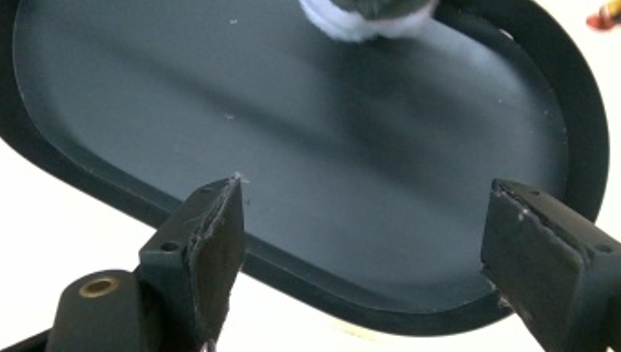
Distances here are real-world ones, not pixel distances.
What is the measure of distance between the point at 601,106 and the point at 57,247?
10.24 inches

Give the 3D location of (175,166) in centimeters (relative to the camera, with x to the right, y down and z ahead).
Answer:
(-6.7, -0.4, 20.2)

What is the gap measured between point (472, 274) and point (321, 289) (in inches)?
2.85

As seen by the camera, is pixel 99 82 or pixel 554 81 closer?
pixel 554 81

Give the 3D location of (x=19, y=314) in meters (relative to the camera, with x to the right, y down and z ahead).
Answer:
(-0.150, 0.072, 0.208)

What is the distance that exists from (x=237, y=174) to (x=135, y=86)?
70 mm

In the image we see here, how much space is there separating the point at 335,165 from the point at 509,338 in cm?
11.6

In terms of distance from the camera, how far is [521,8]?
6.56 inches

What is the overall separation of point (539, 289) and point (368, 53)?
0.144 m

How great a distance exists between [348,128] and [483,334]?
0.386 ft

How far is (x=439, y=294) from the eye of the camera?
0.184 meters

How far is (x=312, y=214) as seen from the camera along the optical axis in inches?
7.57

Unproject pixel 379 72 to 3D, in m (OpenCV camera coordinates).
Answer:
(0.034, -0.050, 0.193)

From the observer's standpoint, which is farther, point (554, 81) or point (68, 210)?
point (68, 210)

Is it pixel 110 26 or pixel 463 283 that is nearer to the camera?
pixel 463 283

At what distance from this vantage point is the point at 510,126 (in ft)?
0.604

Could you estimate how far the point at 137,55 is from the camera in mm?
208

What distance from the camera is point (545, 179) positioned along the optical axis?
0.181 m

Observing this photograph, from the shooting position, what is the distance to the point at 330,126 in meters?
0.194

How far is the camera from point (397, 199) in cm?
18.8

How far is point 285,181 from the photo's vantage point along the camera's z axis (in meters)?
0.195
